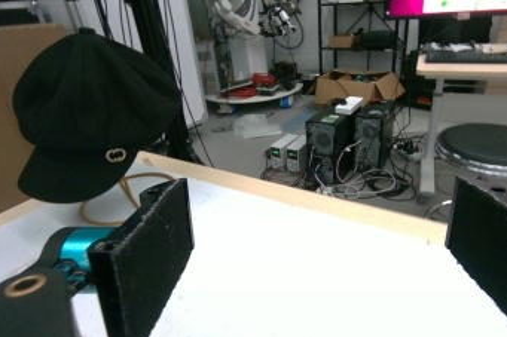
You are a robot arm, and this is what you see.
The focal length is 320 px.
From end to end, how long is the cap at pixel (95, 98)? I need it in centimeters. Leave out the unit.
24.4
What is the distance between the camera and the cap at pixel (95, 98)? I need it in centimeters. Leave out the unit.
39.6
